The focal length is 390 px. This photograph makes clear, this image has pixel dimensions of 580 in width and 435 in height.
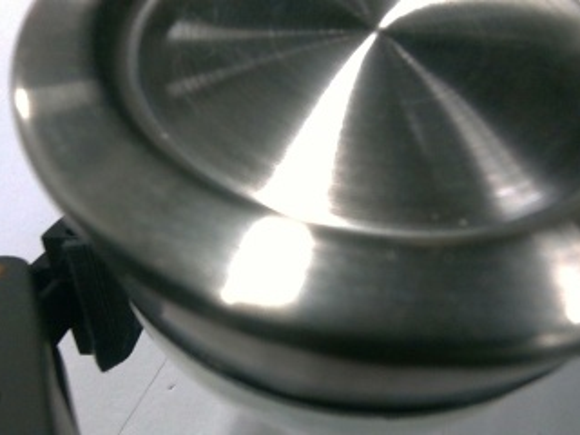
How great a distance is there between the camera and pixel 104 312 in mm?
82

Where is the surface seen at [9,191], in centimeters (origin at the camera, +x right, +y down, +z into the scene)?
(-15.1, -1.4, 21.7)

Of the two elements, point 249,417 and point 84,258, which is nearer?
point 84,258

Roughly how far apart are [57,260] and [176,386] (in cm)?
10.4

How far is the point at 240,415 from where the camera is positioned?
0.16m

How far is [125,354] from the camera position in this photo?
8.7 centimetres

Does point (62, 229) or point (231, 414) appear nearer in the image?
point (62, 229)

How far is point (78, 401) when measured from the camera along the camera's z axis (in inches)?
6.35

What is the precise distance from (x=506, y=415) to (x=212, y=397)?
119 millimetres

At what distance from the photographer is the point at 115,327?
0.08 metres

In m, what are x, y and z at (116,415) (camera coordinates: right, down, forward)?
(-0.069, 0.079, 0.158)

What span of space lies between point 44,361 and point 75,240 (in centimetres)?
2.6

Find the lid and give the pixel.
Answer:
[376, 136]

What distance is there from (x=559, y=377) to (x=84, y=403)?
197 mm

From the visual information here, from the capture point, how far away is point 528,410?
155mm

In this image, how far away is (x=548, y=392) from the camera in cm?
15.8

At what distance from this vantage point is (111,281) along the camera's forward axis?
0.08 metres
